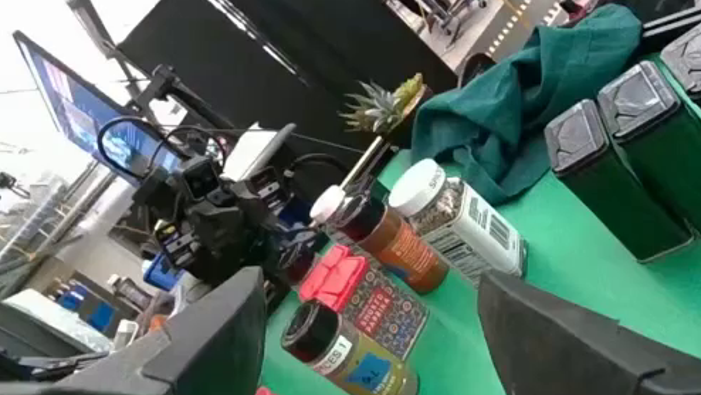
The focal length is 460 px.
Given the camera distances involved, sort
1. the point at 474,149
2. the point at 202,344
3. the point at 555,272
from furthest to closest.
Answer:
the point at 474,149 → the point at 555,272 → the point at 202,344

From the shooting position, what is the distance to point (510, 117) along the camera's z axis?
439 mm

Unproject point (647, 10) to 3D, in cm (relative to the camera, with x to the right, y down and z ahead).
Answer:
(117.0, -73.5, 186.7)

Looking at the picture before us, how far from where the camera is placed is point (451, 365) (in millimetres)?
342

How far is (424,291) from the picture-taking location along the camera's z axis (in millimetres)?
431

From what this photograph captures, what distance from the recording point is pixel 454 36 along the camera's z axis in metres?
4.882

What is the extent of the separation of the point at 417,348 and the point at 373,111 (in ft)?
1.296

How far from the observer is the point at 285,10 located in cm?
216.2

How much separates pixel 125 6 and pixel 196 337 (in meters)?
4.346

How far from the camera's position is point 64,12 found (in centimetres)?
360.7

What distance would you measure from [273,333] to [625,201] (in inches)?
21.63

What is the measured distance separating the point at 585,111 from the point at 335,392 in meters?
0.329

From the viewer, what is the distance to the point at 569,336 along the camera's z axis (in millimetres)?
74

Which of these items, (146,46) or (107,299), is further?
(107,299)

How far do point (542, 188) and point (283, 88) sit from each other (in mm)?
1908

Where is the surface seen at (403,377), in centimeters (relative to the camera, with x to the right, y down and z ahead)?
(4.0, 13.6, 34.7)

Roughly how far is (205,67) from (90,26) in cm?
185.1

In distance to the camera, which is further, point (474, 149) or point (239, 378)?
point (474, 149)

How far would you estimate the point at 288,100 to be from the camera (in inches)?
86.09

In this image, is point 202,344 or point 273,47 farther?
point 273,47

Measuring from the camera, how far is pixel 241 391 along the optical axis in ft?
0.283

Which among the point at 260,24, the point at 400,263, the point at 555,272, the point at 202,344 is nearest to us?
the point at 202,344

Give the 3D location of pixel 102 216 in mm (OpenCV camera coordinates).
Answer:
(-2199, 170, 3965)
